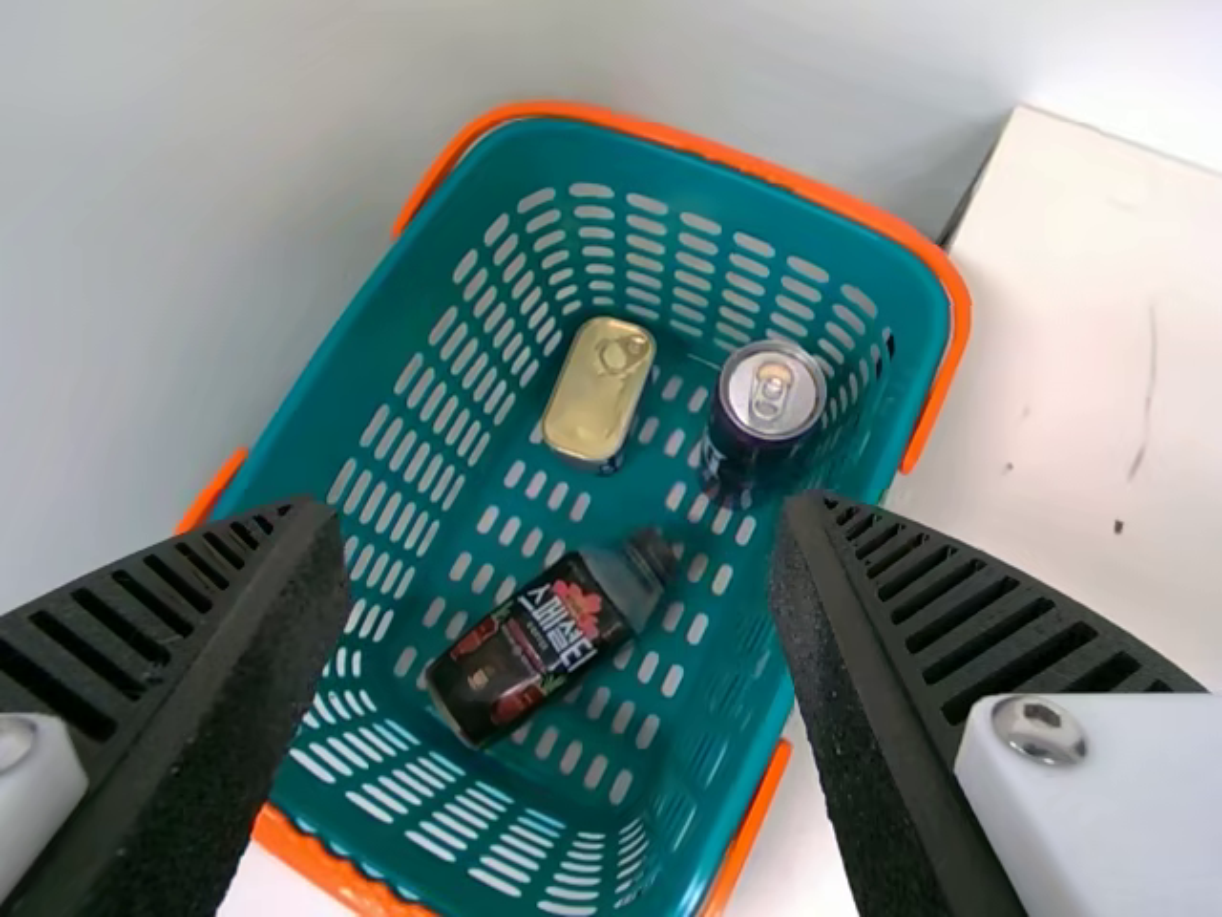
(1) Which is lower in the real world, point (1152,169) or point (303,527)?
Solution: Point (1152,169).
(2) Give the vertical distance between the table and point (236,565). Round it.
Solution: 27 centimetres.
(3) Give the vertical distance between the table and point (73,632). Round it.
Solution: 29 centimetres.
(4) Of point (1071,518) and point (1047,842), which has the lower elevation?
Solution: Point (1071,518).
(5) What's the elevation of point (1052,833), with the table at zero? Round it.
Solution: 31 centimetres.
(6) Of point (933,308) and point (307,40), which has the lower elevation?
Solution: Point (933,308).
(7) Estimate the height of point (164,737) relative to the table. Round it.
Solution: 30 centimetres.
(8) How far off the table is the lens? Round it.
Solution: 37 centimetres.
